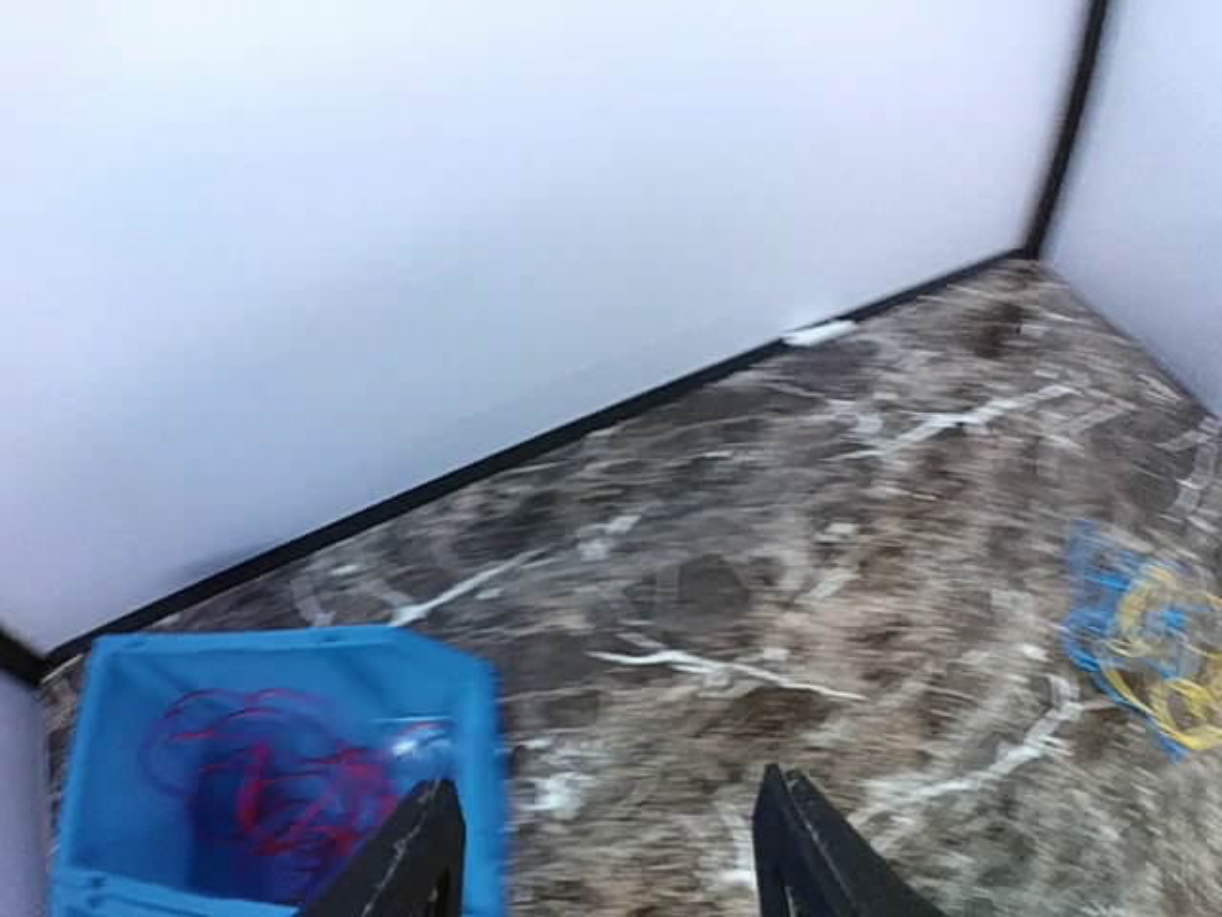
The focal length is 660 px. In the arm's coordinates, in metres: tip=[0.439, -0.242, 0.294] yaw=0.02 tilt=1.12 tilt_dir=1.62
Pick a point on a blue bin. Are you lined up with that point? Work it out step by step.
Blue bin: at (128, 858)
Where the gripper would land if it went straight down: (652, 891)
Offset right in the picture: about -0.297 m
Offset up in the picture: about -0.021 m (measured in the arm's xy plane; from this camera angle, the point appears above the landing spot)
Picture right, in the arm's axes = (cos(yaw), sin(yaw)) = (cos(0.02), sin(0.02)) = (1.000, 0.020)
Picture up, in the arm's axes = (-sin(yaw), cos(yaw)) = (-0.020, 1.000)
Move = offset right * picture right + offset up * picture up = -0.297 * (1.000, 0.020) + (-0.021) * (-0.020, 1.000) = (-0.297, -0.027) m
New position = tip + move = (0.439, -0.242) + (-0.297, -0.027) = (0.142, -0.269) m
Length of the move = sqrt((-0.297)^2 + (-0.027)^2) = 0.298 m
Lined up (within 0.02 m)? 0.298 >= 0.02, so no
